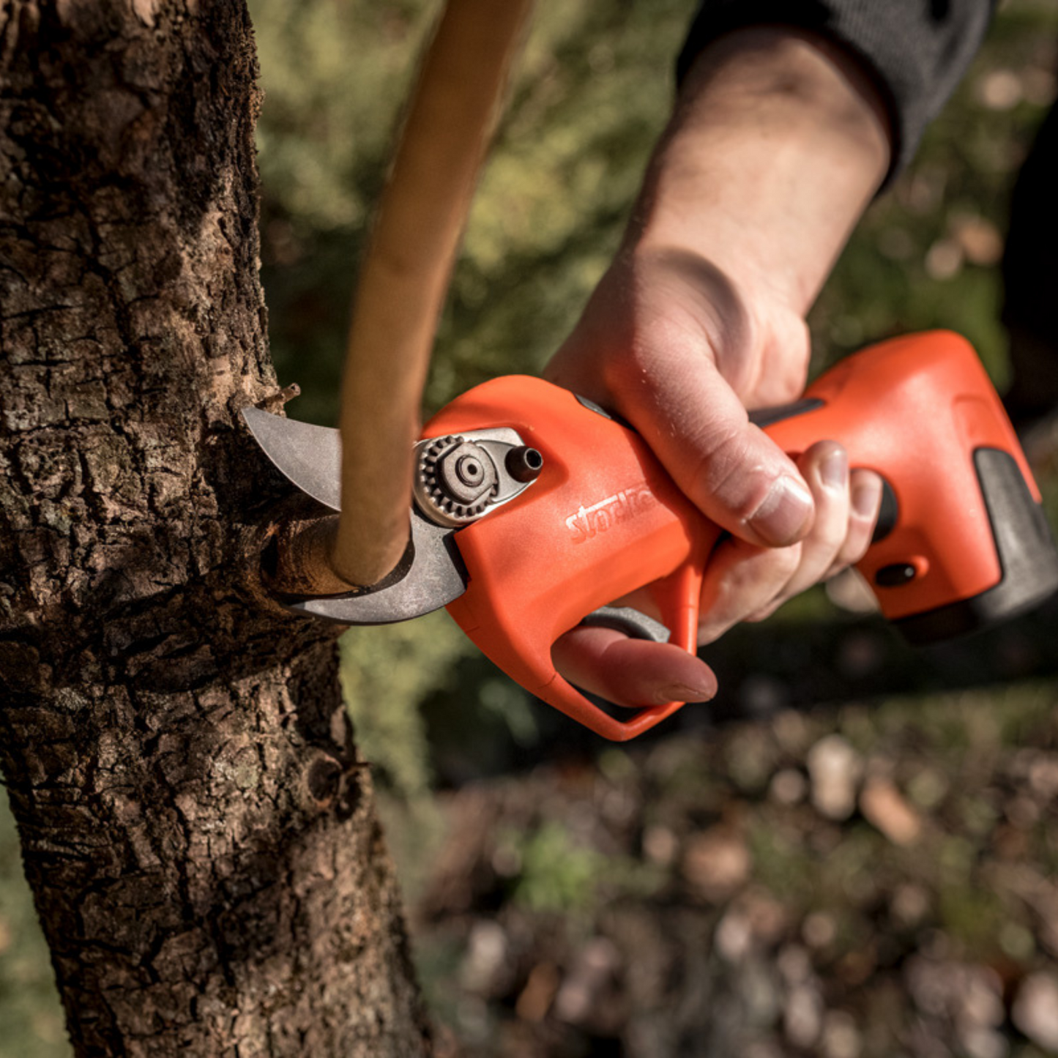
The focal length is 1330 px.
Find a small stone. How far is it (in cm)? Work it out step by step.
Position in the image: (834, 777)
Edge pixels: (832, 734), (836, 819)
Apparent size = sqrt((836 - 832)^2 + (819 - 734)^2) = 85 px
Actual size: about 5.1 cm
Depth = focal length * actual size / apparent size = 1330 * 5.1 / 85 = 79.8 cm
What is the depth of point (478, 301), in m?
0.687
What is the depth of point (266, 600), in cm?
34.8
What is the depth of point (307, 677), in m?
0.384
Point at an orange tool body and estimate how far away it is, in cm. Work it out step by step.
Position in the image: (670, 539)
Edge pixels: (466, 565), (1012, 438)
Apparent size = sqrt((1012 - 466)^2 + (565 - 438)^2) = 561 px
Actual size: about 19.1 cm
Depth = focal length * actual size / apparent size = 1330 * 19.1 / 561 = 45.3 cm
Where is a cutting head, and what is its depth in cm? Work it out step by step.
Position in the image: (428, 511)
Edge pixels: (261, 449), (530, 484)
Apparent size = sqrt((530 - 261)^2 + (484 - 449)^2) = 271 px
Actual size: about 7.9 cm
Depth = focal length * actual size / apparent size = 1330 * 7.9 / 271 = 38.8 cm
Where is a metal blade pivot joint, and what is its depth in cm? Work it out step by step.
Position in the image: (471, 474)
Edge pixels: (414, 492), (539, 453)
Apparent size = sqrt((539 - 414)^2 + (492 - 453)^2) = 131 px
Actual size: about 3.9 cm
Depth = focal length * actual size / apparent size = 1330 * 3.9 / 131 = 39.6 cm
